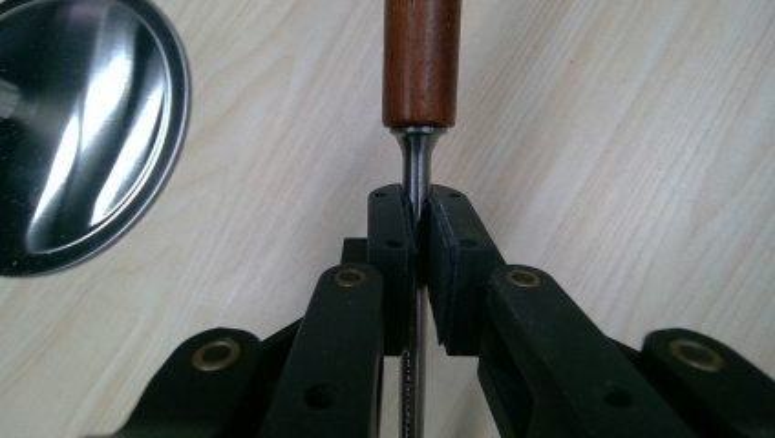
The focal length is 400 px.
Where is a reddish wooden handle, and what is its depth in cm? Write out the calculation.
Pixel: (421, 20)
Edges: (384, 62), (455, 64)
Size in the image = √((455 − 384)² + (64 − 62)²) = 71 px
Physical size ≈ 1.7 cm
Depth = focal length × physical size / size in the image = 400 × 1.7 / 71 = 9.6 cm
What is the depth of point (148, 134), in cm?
17.5
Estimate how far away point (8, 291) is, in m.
0.175
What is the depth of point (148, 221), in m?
0.171
